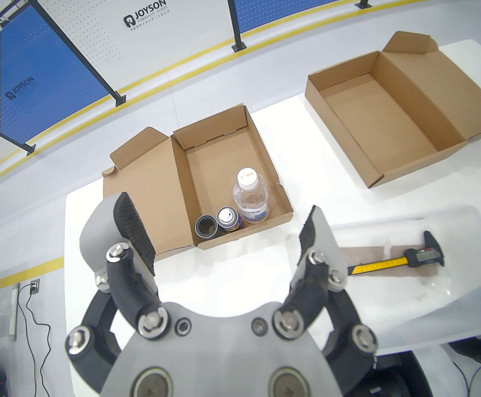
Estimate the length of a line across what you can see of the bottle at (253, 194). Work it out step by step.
Actual size ≈ 5.9 cm
Opposite edges: (233, 196), (268, 194)
Apparent size = √((268 − 233)² + (196 − 194)²) = 35 px
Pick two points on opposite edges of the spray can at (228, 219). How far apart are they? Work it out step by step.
Actual size ≈ 4.1 cm
Opposite edges: (220, 226), (238, 213)
Apparent size = √((238 − 220)² + (226 − 213)²) = 22 px
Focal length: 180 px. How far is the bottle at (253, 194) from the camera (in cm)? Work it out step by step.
Distance = focal length × actual size / apparent size = 180 × 5.9 / 35 = 30.3 cm
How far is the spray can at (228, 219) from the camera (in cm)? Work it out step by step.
Distance = focal length × actual size / apparent size = 180 × 4.1 / 22 = 33.5 cm
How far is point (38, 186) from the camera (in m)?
1.930
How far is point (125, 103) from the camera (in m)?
2.049
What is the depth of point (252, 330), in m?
0.060
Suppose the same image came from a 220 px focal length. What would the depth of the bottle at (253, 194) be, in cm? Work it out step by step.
Distance = focal length × actual size / apparent size = 220 × 5.9 / 35 = 37.1 cm
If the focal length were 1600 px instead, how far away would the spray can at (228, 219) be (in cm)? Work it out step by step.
Distance = focal length × actual size / apparent size = 1600 × 4.1 / 22 = 298.2 cm
